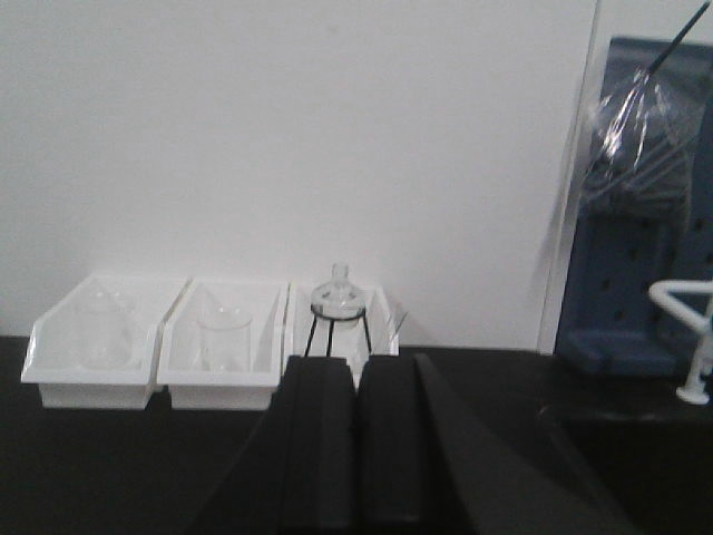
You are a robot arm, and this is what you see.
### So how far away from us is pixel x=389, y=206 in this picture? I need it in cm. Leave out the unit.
88.7

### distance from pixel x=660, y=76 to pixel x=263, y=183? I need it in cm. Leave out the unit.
61.0

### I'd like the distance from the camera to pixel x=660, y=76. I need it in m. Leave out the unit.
0.812

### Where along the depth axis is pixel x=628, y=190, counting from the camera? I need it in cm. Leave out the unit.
80.5

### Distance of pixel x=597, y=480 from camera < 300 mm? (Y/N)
N

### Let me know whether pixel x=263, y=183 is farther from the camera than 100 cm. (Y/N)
N

